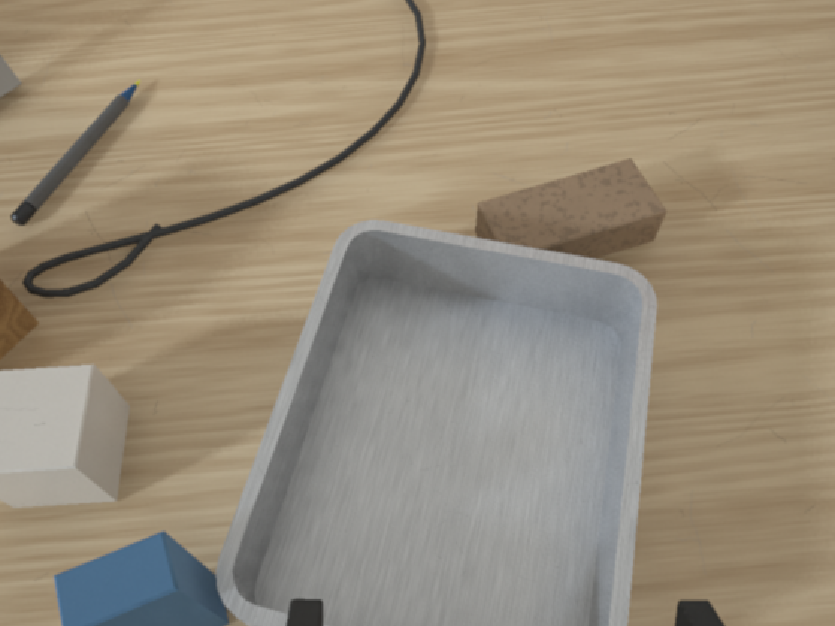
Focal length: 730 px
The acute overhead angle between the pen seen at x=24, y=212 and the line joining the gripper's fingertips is 66 deg.
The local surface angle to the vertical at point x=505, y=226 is 90 deg.
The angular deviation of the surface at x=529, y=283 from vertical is 0 deg.
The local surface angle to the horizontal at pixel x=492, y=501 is 0 deg.
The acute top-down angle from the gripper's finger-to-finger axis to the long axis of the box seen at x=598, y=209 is 18 deg.
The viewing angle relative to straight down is 31 deg.
